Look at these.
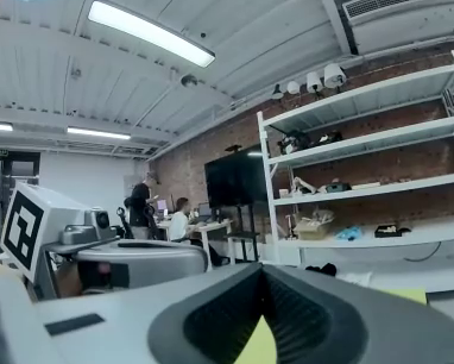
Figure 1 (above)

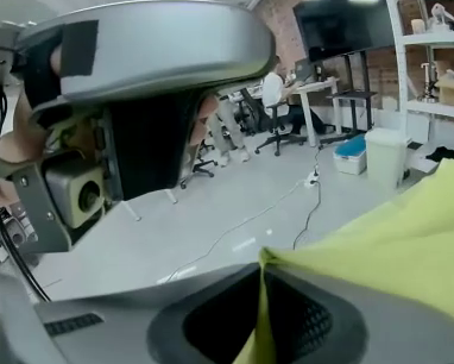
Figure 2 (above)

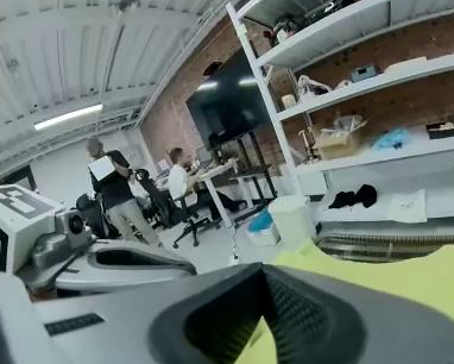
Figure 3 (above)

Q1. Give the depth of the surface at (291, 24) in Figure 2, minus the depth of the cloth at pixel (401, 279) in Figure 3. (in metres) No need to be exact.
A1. 1.9 m

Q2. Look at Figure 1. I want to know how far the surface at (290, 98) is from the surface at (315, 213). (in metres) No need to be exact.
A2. ~1.6 m

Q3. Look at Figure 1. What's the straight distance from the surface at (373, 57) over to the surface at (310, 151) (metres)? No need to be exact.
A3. ~1.4 m

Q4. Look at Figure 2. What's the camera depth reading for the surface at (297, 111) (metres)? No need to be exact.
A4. ~2.0 m

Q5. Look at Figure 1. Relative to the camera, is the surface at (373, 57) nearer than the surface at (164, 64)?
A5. yes

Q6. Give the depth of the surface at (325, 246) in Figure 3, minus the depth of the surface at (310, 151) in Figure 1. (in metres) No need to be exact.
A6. -1.1 m

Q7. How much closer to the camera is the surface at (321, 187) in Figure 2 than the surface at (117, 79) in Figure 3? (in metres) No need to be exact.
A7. 1.4 m

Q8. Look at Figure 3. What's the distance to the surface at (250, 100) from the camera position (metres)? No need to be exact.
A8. ~1.5 m

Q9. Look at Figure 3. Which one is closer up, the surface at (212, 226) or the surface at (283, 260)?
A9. the surface at (283, 260)

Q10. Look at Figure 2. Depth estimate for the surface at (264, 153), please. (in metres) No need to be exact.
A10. ~2.4 m

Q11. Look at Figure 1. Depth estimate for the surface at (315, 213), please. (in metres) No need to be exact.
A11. ~1.7 m

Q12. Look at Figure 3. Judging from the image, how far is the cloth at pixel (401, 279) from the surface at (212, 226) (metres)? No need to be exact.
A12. ~2.4 m

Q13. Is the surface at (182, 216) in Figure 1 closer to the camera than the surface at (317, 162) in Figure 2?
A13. no

